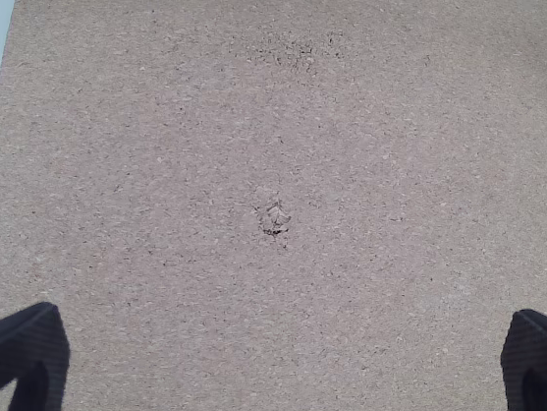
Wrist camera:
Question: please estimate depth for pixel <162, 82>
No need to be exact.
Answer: That's 21 centimetres.

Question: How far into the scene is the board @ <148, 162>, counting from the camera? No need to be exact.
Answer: I'd say 21 centimetres.

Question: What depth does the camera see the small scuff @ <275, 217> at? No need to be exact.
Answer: The camera is 21 centimetres from the small scuff @ <275, 217>.

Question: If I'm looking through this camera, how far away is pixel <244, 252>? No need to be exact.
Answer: It's roughly 21 centimetres from the lens.

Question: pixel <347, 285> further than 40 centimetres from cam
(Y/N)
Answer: N

